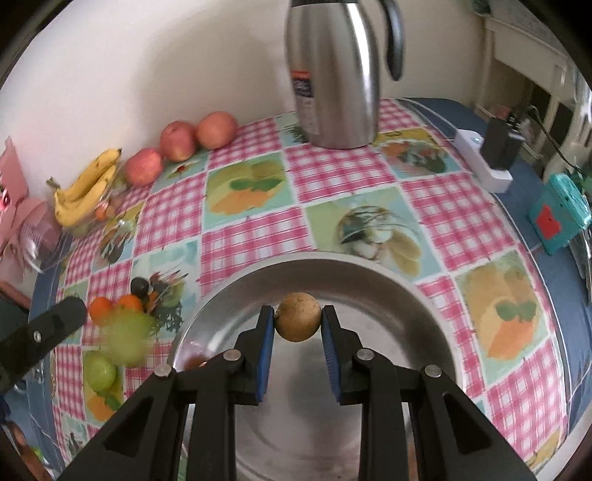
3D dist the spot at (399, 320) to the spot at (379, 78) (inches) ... 11.5
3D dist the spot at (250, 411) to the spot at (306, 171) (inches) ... 10.8
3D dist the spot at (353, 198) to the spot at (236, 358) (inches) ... 8.5
